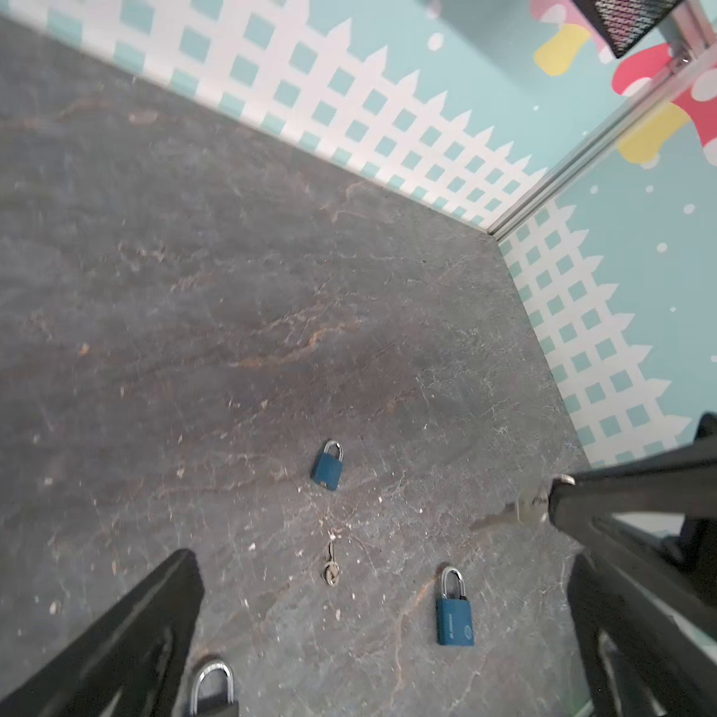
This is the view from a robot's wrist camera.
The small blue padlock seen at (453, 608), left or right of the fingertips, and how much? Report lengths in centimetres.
right 7.0
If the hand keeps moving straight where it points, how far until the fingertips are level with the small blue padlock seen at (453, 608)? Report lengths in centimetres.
17.3
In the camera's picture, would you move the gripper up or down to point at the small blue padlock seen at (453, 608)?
down
